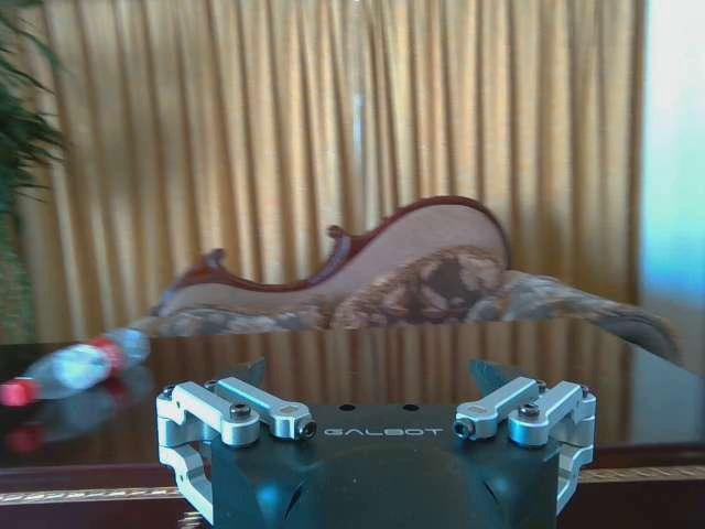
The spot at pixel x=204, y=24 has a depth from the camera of 8ft.
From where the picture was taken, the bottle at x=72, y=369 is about 2ft away.
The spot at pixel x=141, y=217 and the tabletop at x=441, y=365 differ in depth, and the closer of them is the tabletop at x=441, y=365.
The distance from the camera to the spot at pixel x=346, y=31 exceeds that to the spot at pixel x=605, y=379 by 6ft.
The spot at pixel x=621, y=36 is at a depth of 8ft.
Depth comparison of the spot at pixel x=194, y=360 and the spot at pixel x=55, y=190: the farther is the spot at pixel x=55, y=190.
